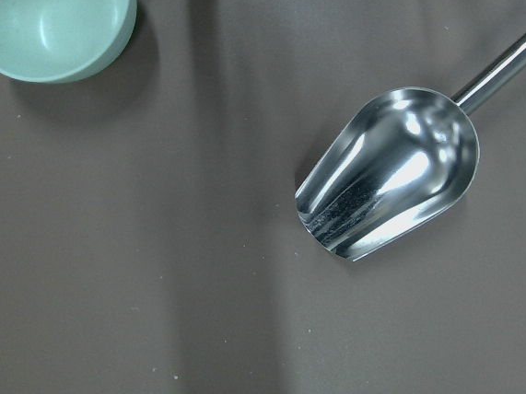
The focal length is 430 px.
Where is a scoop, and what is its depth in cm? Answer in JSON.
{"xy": [402, 161], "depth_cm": 32.7}
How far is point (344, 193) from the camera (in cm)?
33.4
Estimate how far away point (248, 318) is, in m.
0.35
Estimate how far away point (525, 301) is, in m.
0.34
